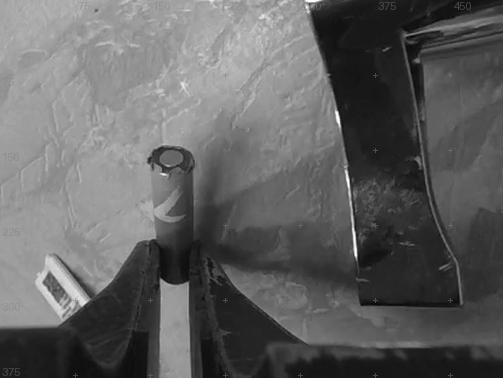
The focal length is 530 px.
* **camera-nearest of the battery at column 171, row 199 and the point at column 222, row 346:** point at column 222, row 346
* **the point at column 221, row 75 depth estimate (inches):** 4.9
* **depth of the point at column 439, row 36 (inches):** 3.0
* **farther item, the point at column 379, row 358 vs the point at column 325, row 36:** point at column 325, row 36
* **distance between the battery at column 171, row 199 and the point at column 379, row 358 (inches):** 3.7
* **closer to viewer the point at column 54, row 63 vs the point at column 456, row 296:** point at column 456, row 296
